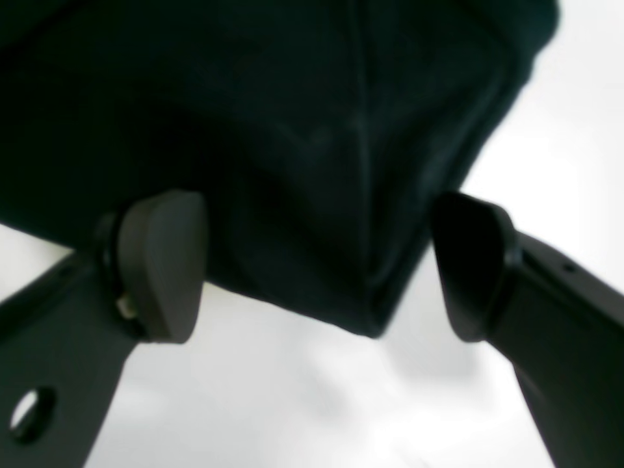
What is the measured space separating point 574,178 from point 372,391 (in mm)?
109

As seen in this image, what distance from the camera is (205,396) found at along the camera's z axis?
14.3 centimetres

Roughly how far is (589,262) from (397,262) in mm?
79

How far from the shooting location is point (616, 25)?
125 mm

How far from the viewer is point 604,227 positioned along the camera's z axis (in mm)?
128

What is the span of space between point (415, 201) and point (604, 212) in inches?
3.11

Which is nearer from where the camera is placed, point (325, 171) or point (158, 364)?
point (325, 171)

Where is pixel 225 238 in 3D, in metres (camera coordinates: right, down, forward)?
(-0.027, 0.001, 0.113)

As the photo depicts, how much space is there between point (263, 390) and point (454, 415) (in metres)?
0.074

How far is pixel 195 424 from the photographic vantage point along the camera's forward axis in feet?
0.473

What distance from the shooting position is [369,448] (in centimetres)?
13.9

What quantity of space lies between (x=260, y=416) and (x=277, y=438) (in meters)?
0.011

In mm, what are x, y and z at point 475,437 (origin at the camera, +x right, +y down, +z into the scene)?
(63, 79, 136)

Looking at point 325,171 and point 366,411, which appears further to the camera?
point 366,411

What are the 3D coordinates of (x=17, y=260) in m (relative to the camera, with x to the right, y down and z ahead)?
(-0.115, 0.011, 0.140)

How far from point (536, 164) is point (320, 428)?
129 mm

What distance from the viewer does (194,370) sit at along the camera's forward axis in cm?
14.3

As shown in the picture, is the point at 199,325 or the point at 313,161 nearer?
the point at 313,161

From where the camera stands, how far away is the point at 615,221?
128 millimetres

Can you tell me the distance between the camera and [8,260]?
0.144m

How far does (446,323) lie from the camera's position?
135 millimetres
